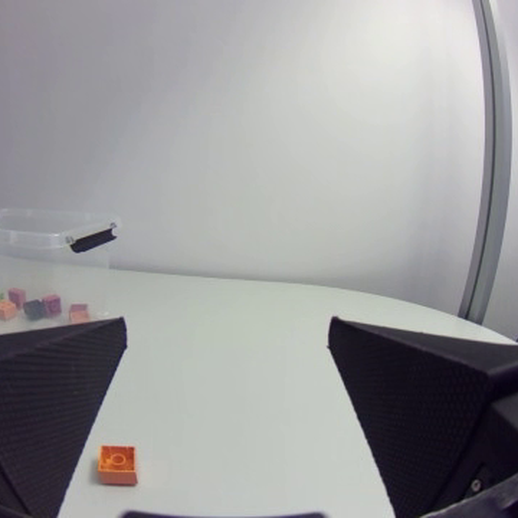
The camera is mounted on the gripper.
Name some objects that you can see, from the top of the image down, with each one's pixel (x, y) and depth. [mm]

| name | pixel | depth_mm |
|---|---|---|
| pink cube | [52, 304] | 367 |
| dark blue cube | [35, 310] | 372 |
| orange cube | [78, 312] | 420 |
| orange cube | [115, 464] | 216 |

